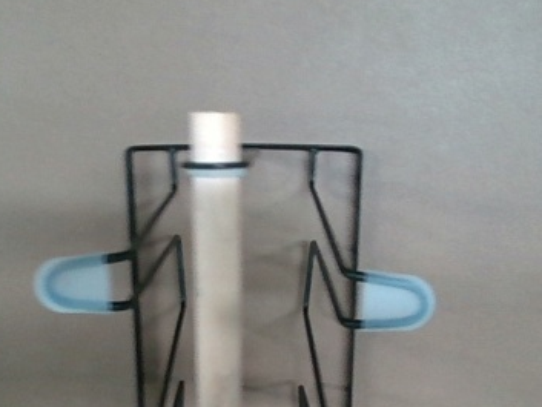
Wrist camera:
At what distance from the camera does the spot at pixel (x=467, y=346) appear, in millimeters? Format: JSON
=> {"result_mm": 357}
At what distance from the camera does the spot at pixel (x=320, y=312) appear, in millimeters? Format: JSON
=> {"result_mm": 355}
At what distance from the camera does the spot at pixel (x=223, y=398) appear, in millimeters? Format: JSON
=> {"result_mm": 342}
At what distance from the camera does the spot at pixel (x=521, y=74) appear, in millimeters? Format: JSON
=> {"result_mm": 339}
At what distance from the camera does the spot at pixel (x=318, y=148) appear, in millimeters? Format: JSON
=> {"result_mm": 342}
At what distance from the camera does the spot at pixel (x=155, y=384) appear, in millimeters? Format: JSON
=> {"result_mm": 359}
